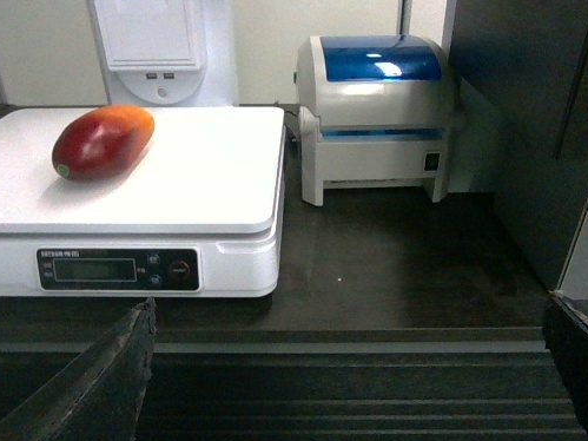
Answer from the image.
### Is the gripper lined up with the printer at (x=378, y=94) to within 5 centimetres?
No.

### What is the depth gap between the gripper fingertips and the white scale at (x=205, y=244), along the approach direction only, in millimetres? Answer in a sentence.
The approach depth from the fingertips to the white scale at (x=205, y=244) is about 233 millimetres.

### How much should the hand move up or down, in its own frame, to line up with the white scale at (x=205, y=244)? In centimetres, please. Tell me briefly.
Shift 14.3 centimetres down.

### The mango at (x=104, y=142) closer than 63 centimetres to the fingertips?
Yes.

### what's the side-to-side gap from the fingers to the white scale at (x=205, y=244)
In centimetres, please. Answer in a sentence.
The left/right displacement of the white scale at (x=205, y=244) relative to the tool tip is 8.8 centimetres to the left.

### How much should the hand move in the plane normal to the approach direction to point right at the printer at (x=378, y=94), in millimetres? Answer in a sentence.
Move the gripper 65 millimetres to the right and 77 millimetres down.

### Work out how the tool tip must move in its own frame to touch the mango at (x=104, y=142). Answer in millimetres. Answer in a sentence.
Shift 178 millimetres to the left, 82 millimetres down and 294 millimetres forward.

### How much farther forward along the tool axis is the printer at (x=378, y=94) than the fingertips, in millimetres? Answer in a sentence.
The approach depth from the fingertips to the printer at (x=378, y=94) is about 413 millimetres.

